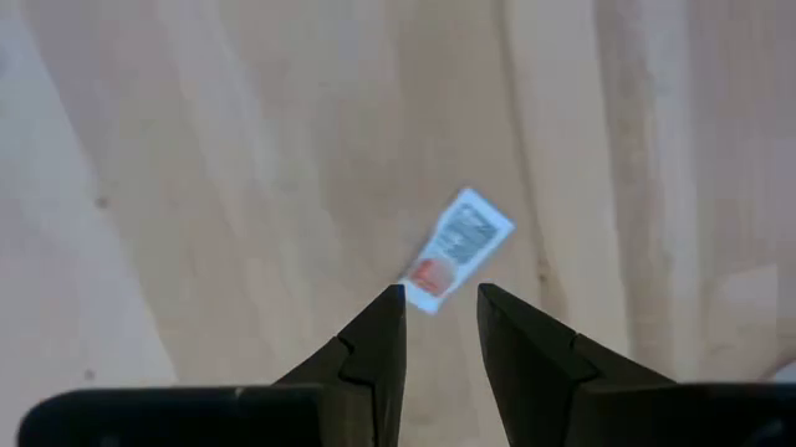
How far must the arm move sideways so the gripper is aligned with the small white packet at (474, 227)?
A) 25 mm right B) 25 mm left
A) 25 mm right
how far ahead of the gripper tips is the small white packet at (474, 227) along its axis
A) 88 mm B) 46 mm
A) 88 mm
